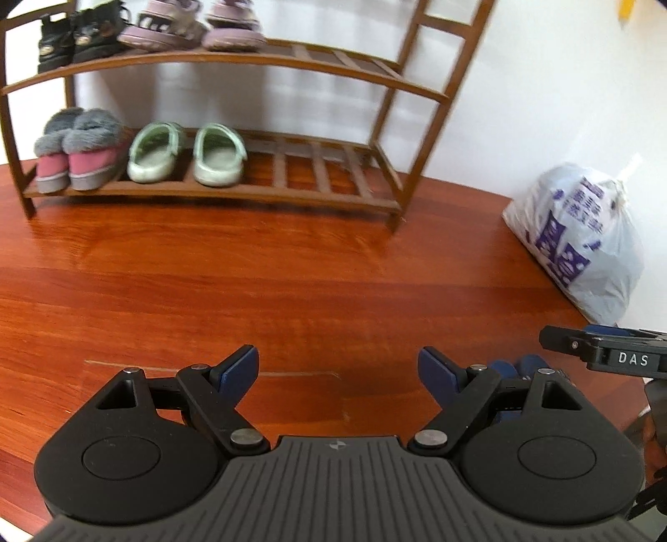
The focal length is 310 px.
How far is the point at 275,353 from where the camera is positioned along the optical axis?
0.337 meters

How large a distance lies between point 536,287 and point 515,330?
0.169m

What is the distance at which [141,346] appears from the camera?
291mm

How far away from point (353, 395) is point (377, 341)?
3.24 inches

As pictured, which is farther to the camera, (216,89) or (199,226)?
(216,89)

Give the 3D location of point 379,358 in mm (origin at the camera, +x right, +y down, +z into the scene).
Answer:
(47, 100, 366)

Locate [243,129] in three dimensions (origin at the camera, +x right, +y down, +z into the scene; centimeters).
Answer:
(-19.8, -29.7, 57.0)

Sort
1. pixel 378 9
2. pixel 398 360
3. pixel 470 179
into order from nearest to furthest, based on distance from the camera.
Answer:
pixel 398 360 < pixel 378 9 < pixel 470 179

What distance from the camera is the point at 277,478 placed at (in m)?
0.048

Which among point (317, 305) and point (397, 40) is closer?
point (317, 305)

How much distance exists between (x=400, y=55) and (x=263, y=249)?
0.450 m

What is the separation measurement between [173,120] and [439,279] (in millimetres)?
596

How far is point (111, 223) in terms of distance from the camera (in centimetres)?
39.0

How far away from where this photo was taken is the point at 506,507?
0.121 feet

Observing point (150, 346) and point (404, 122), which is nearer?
point (150, 346)

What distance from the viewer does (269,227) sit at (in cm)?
47.1

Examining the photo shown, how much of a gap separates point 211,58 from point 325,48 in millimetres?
266

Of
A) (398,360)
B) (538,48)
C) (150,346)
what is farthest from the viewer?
(538,48)

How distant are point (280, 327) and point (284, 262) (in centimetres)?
10.6

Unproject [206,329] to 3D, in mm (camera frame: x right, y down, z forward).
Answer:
(-153, 62, 331)

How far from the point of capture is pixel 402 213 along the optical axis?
1.662ft

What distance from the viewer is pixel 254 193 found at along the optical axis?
434 mm

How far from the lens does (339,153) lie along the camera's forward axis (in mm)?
638
